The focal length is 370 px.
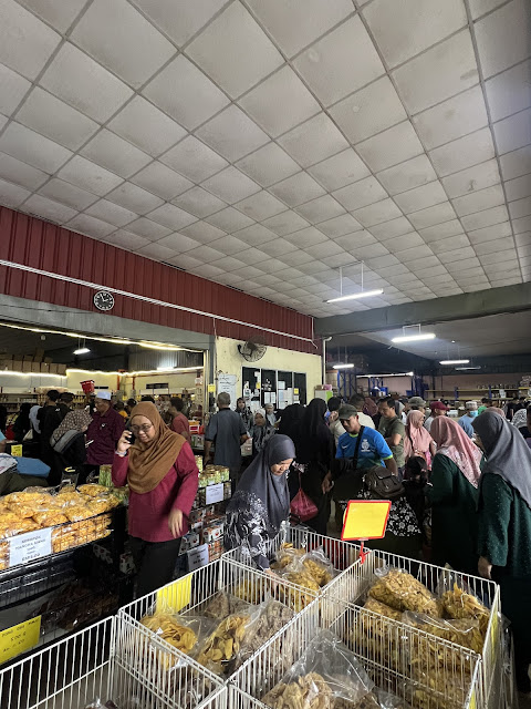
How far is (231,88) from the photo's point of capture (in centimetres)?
267

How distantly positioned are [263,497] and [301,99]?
2.79m

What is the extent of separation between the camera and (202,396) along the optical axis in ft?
21.7

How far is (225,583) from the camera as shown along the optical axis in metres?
1.62

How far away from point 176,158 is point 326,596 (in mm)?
3529

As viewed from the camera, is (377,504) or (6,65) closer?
(377,504)

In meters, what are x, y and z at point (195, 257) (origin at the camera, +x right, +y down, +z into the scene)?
(-1.06, -1.46, 5.66)

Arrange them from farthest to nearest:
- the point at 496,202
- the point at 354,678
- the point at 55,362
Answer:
the point at 55,362
the point at 496,202
the point at 354,678

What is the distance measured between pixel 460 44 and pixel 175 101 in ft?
6.38

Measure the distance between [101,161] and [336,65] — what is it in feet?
7.19

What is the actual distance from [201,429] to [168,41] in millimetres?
5238

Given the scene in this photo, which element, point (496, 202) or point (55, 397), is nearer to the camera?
point (496, 202)

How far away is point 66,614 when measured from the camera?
2.28m

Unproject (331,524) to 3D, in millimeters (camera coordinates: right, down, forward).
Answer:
(787, 2030, 4477)

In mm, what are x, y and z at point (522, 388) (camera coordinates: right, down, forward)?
(10033, 1316, 14609)

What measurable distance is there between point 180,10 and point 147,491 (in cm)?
280

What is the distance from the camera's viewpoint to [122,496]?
249 cm

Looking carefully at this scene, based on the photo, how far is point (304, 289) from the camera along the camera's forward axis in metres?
7.22

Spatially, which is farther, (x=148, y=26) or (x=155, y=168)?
(x=155, y=168)

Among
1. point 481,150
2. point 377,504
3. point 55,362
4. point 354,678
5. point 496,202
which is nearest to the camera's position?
point 354,678

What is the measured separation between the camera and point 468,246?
5.33 m

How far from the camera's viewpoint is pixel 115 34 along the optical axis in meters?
2.28

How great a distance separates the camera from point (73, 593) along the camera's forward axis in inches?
90.3
